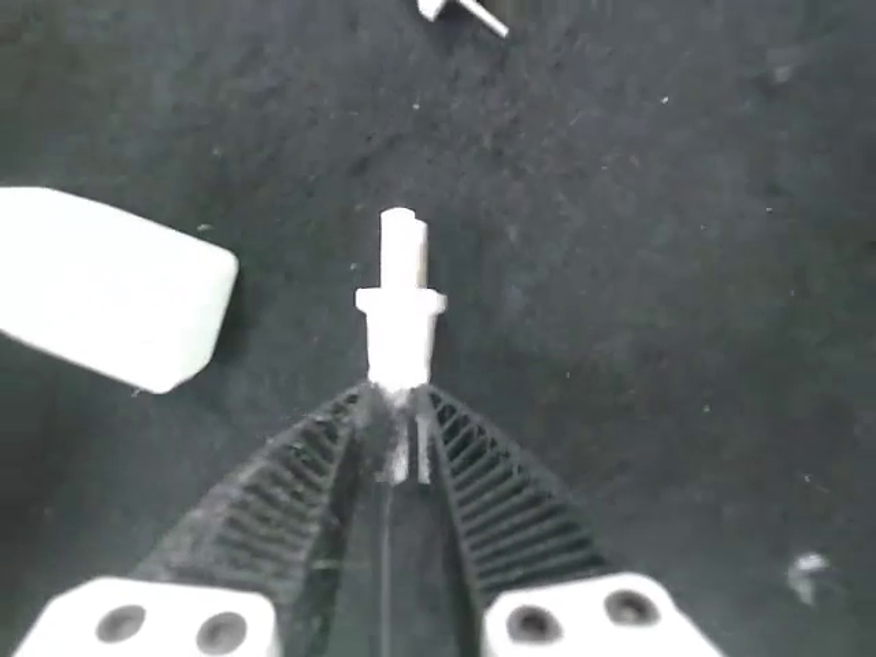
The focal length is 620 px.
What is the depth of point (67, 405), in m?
0.148
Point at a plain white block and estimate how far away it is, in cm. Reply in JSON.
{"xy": [107, 290], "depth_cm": 12.5}
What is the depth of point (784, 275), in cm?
14.4
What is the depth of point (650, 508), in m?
0.155
